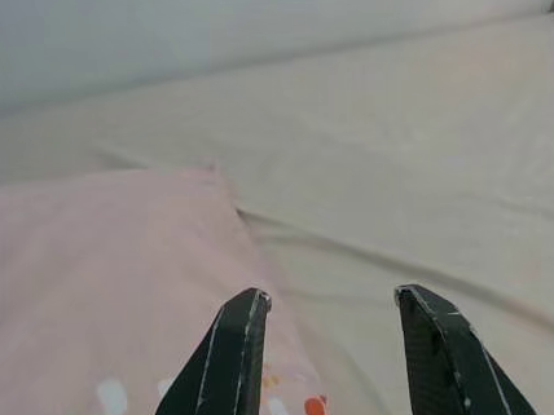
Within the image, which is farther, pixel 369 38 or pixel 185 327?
pixel 369 38

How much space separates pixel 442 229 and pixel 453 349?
0.526 metres

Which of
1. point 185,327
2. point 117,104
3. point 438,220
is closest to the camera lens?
point 185,327

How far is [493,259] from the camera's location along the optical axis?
1.800 feet

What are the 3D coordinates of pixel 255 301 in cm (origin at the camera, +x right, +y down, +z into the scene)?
(-0.4, 1.8, 10.1)

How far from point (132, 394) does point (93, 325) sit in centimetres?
5.8

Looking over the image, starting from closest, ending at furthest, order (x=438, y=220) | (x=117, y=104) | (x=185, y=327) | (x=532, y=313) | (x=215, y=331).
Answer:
(x=215, y=331)
(x=185, y=327)
(x=532, y=313)
(x=438, y=220)
(x=117, y=104)

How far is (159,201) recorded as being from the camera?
490 mm

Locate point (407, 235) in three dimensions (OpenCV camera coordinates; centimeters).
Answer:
(14.4, 3.1, 57.7)

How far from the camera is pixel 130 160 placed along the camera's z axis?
28.11 inches

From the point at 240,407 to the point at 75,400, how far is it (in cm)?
25.5

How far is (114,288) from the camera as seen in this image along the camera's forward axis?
1.193 feet

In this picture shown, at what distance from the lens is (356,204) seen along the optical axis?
61.8 cm

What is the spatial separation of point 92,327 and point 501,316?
368mm

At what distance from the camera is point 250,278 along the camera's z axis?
444mm

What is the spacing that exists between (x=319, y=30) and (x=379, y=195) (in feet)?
1.342

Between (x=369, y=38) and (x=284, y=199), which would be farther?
(x=369, y=38)

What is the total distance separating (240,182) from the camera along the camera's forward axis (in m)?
0.657

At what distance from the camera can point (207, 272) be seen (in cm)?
41.3

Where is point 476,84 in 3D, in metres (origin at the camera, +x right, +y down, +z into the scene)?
(0.330, -0.203, 0.859)

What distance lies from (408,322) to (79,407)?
243 millimetres

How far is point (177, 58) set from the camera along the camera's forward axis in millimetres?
856
